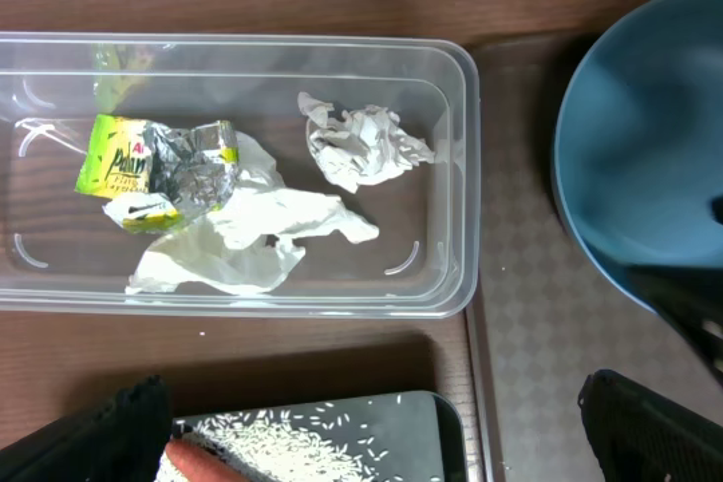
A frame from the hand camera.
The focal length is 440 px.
How far do I shift left or right to line up with the carrot @ (196, 462)? A rough figure will do. Don't use digits. Left by one hundred fourteen millimetres.
As viewed from the wrist camera, by how much is the carrot @ (196, 462) above or below the gripper's line? A rough figure will do. Don't use digits. Down by one hundred eighty millimetres.
How far must the jaws travel forward to reach the level of the carrot @ (196, 462)? A rough figure will do. Don't use digits. One hundred seventeen millimetres.
